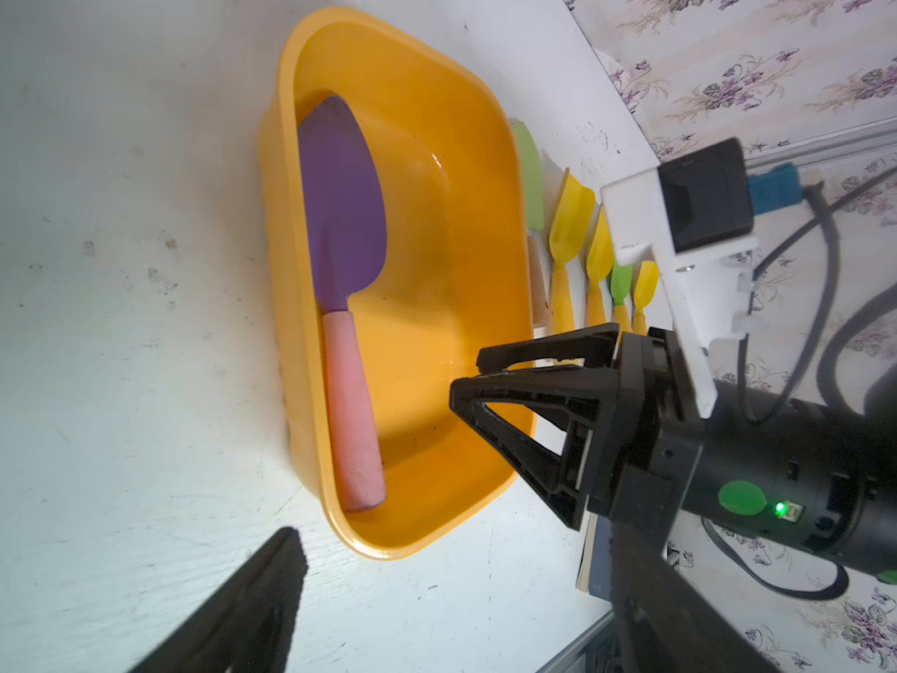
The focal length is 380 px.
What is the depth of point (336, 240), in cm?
22.1
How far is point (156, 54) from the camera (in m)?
0.171
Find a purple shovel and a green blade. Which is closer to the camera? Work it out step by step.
Purple shovel: at (342, 188), depth: about 22.3 cm
Green blade: at (618, 295), depth: about 54.2 cm
Depths: 22.3 < 54.2
Closer to the camera: purple shovel
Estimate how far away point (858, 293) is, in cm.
67.0
